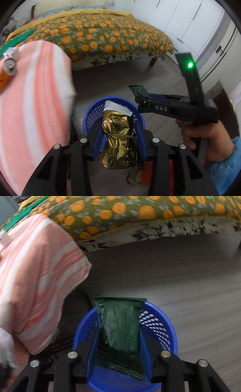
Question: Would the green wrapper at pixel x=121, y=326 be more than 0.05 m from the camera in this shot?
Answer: Yes

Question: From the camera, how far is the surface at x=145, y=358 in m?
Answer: 0.083

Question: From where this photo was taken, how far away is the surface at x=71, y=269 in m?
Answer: 0.403

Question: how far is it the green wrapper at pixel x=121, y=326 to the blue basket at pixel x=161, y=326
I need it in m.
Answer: 0.240

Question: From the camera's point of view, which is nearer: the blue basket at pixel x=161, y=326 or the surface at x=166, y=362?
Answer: surface at x=166, y=362

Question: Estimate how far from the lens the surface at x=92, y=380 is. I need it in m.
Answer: 0.251

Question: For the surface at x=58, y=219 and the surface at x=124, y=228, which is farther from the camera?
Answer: surface at x=124, y=228

